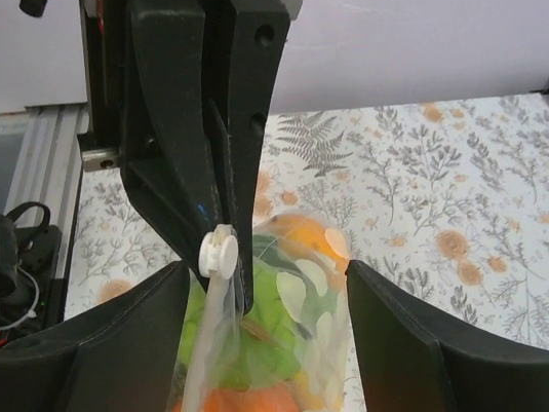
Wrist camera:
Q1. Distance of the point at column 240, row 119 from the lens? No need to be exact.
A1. about 6 in

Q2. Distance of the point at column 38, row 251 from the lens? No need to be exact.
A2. about 19 in

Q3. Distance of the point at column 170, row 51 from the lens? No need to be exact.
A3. about 5 in

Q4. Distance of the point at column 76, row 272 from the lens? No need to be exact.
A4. about 18 in

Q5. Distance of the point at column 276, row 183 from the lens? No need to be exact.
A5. about 21 in

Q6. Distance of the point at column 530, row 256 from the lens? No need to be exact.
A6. about 19 in

